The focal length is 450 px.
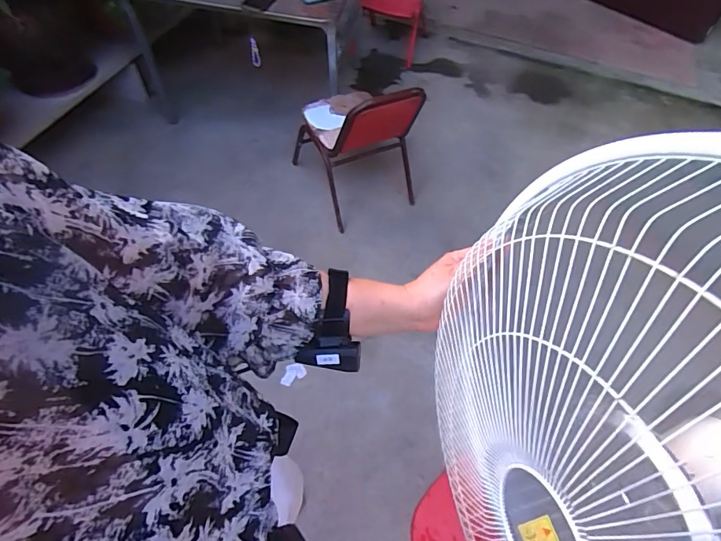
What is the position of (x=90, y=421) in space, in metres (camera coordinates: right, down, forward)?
(-0.140, 0.079, 0.243)

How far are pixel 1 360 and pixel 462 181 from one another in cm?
189.6

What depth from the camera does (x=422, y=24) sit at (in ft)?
8.40

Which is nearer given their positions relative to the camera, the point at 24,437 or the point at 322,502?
the point at 24,437

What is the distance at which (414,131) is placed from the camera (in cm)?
210.1

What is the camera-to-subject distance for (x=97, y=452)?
246 millimetres

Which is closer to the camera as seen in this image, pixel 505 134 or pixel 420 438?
pixel 420 438

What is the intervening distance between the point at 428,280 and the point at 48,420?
33.1 centimetres

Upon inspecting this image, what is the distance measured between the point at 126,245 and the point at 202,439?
0.14m

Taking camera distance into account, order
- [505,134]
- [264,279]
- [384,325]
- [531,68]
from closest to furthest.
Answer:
[264,279] < [384,325] < [505,134] < [531,68]

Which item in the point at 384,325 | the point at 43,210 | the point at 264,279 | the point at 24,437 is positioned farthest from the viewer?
the point at 384,325

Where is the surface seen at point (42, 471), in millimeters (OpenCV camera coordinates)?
(-153, 97, 228)

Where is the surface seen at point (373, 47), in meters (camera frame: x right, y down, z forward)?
(0.084, -1.288, 2.574)

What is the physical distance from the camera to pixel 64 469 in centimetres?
23.5

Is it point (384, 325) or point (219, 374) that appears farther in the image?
point (384, 325)

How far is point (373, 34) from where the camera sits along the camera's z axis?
8.434 ft

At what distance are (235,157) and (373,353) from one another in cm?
113.0

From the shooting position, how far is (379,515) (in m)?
1.19

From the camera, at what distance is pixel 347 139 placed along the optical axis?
4.744ft

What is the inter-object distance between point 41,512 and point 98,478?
27 mm

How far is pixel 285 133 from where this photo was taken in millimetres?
2044

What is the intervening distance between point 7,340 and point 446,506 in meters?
1.18

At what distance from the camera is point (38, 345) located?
0.23m
